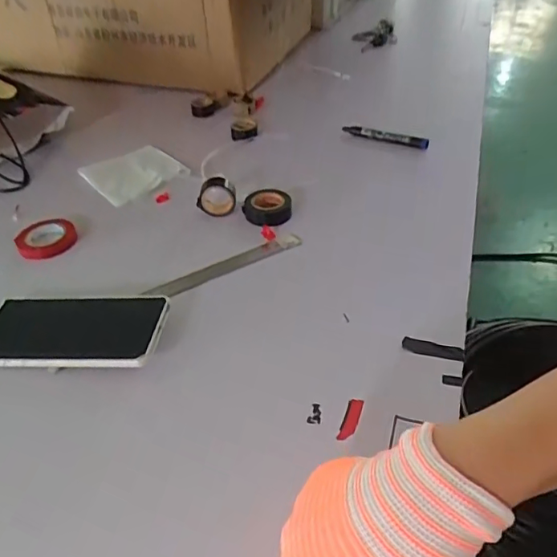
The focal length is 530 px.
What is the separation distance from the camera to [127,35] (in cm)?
89.2

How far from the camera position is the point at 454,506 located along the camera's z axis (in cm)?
21.9

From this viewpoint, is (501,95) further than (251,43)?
Yes

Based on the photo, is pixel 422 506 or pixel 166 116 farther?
pixel 166 116

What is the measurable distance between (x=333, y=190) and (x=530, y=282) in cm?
100.0

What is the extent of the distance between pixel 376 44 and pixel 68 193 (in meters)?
0.72

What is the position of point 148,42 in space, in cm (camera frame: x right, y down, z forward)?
(-21.5, -39.3, 87.7)

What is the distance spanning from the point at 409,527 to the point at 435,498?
0.02m

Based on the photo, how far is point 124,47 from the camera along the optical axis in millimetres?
915

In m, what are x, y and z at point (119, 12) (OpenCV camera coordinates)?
(-0.260, -0.434, 0.861)

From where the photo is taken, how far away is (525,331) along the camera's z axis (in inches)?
45.66

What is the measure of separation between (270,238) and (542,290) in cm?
122.4

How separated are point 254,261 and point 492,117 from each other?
251.2 centimetres

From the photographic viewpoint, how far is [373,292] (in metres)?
0.93

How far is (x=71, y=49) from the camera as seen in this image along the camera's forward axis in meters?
0.96

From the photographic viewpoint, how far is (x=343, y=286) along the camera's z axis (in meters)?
0.92

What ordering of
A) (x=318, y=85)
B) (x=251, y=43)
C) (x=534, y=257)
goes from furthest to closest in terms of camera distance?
(x=534, y=257)
(x=251, y=43)
(x=318, y=85)

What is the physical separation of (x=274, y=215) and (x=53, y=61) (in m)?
0.68

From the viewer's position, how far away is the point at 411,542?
22.0 cm

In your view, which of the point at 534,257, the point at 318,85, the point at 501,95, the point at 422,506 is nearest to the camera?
the point at 422,506

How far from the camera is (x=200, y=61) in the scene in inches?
34.08

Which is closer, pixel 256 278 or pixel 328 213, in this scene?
pixel 256 278

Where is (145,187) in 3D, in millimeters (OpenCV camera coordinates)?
(-164, -113, 653)
